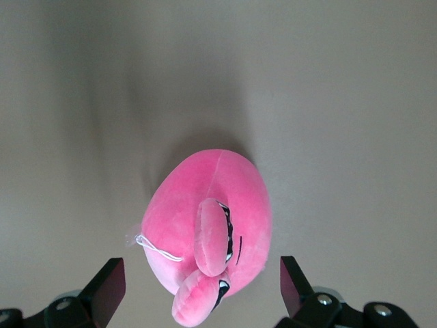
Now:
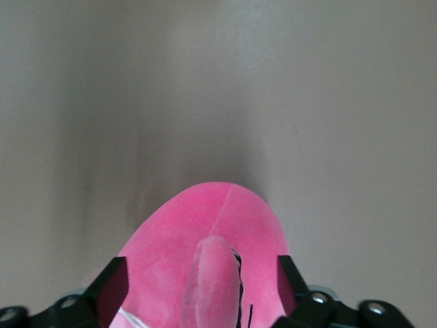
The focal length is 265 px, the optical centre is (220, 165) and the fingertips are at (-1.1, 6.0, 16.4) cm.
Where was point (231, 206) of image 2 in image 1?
[221, 172]
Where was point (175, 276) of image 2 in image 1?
[187, 224]
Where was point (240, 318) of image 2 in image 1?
[231, 245]
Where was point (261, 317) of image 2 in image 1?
[248, 242]
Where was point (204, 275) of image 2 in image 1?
[204, 225]
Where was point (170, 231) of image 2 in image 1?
[179, 195]
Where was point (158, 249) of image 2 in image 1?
[173, 208]
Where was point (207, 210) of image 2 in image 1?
[203, 177]
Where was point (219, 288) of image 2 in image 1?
[214, 231]
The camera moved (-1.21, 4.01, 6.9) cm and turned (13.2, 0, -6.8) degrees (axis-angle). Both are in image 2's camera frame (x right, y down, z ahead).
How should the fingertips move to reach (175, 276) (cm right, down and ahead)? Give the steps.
Same point in image 1: (187, 224)
Lens distortion: small
Corrected for the turn = (187, 224) rotated by (-13.2, 0, 6.8) degrees = (173, 288)
Disparity in y = 288 - 276 = 12 px
Pixels from centre = 288 - 165 = 123 px
Depth = (focal length * move down - pixels from centre * move ahead) / disparity = (265 * 4.01 - 123 * 6.9) / 12 = (1062.65 - 848.7) / 12 = 213.95 / 12 = 17.8 cm
Right of the camera = (x - centre x) * depth / focal length = (175 - 220) * 17.8 / 265 = -3.0 cm
Down from the camera = (y - centre y) * depth / focal length = (276 - 165) * 17.8 / 265 = 7.5 cm
Offset = (right, down, depth) - fingertips = (-3.0, 7.5, 17.8) - (-1.1, 6.0, 16.4) = (-1.9, 1.5, 1.4) cm
Between the fingers? maybe
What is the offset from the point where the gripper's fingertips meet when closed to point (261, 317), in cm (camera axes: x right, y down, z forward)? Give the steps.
Same point in image 1: (248, 242)
Lens distortion: small
Corrected for the turn = (248, 242) rotated by (-13.2, 0, 6.8) degrees = (237, 317)
Disparity in x = 237 - 261 = -24 px
Pixels from centre = 237 - 220 = 17 px
Depth = (focal length * move right - pixels from centre * move ahead) / disparity = (265 * (-1.21) - 17 * 6.9) / (-24) = (-320.65 - 117.3) / (-24) = -437.95 / (-24) = 18.2 cm
Right of the camera: about 2.9 cm
Down from the camera: about 10.6 cm
Offset = (right, down, depth) - fingertips = (2.9, 10.6, 18.2) - (-1.1, 6.0, 16.4) = (4.0, 4.6, 1.8) cm
Between the fingers? no
